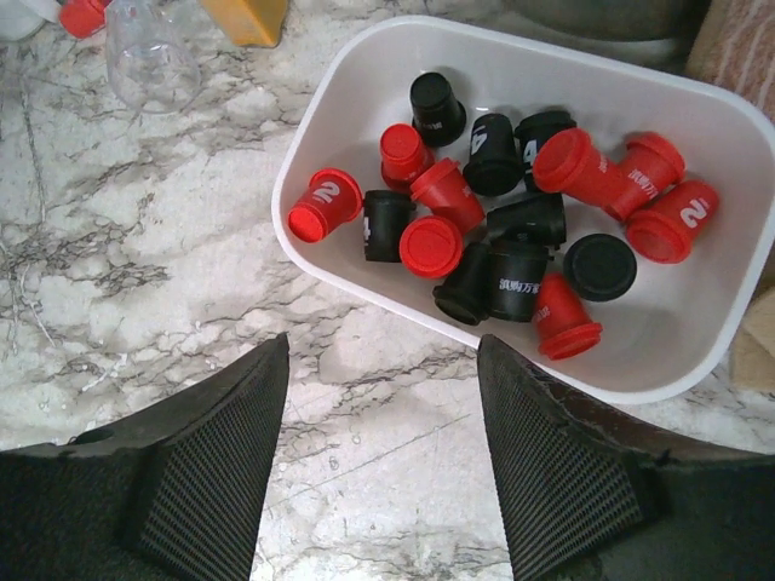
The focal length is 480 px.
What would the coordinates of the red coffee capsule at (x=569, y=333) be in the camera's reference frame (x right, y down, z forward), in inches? (3.8, 0.8, 9.9)
